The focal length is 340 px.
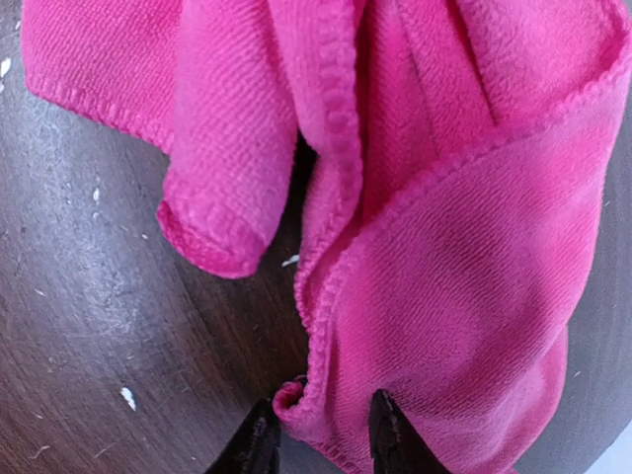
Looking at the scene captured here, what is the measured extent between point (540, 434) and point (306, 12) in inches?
9.87

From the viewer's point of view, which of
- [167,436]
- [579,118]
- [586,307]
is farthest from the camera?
[586,307]

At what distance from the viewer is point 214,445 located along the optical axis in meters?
0.094

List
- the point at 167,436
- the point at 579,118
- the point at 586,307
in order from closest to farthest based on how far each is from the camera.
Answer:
the point at 579,118, the point at 167,436, the point at 586,307

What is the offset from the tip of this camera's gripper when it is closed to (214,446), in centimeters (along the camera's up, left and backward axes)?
(-1.8, 3.8, -0.2)

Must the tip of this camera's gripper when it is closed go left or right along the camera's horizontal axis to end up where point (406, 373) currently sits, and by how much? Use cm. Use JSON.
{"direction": "right", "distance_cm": 2.2}

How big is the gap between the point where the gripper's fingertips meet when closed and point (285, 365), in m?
0.020

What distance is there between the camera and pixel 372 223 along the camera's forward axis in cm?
7.3

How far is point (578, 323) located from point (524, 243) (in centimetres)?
12.0

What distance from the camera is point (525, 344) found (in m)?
0.080

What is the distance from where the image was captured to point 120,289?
77 millimetres

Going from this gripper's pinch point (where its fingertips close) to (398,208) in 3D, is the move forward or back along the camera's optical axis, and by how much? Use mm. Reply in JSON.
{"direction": "back", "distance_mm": 20}

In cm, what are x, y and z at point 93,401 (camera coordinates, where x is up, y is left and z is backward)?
(-5.3, 7.2, -8.0)

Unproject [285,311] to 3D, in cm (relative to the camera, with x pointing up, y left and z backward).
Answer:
(-2.1, 1.0, -9.1)

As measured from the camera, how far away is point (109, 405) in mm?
82

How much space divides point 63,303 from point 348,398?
0.281 ft

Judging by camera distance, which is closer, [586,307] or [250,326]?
[250,326]

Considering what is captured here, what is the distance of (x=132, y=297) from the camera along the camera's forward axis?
79mm

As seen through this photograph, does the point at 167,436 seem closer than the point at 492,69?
No

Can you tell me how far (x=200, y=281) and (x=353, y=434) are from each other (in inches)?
2.63

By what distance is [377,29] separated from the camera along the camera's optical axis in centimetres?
6.2

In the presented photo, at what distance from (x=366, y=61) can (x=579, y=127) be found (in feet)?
0.180

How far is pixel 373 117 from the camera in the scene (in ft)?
0.222

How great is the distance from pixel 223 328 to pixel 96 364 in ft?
0.140

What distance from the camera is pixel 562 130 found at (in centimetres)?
6.3

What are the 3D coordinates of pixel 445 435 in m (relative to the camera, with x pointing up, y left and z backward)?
(-0.066, -0.041, -0.091)

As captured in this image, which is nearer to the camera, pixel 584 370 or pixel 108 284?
pixel 108 284
